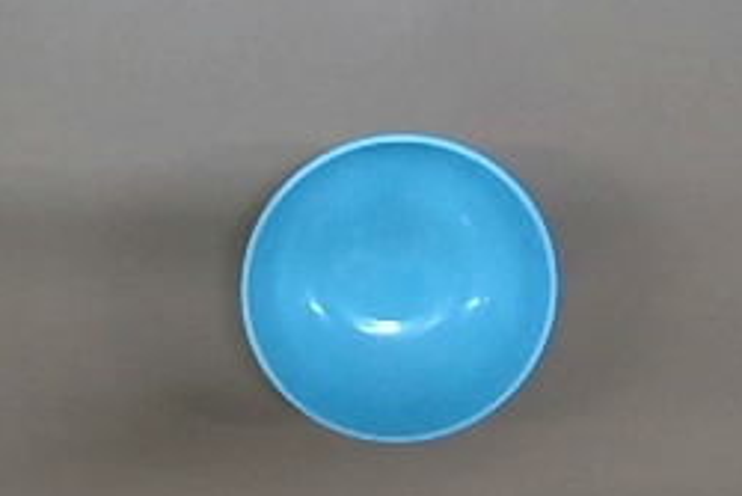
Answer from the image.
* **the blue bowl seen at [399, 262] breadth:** 13.4 cm
